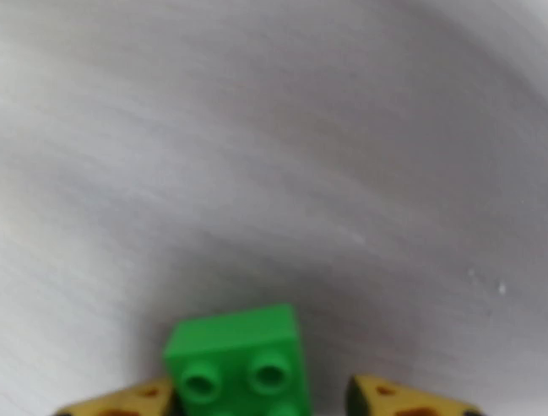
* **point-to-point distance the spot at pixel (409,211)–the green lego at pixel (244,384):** 0.061 m
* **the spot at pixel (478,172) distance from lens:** 0.090 m
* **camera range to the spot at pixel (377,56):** 0.085 m
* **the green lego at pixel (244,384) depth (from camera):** 0.070 m
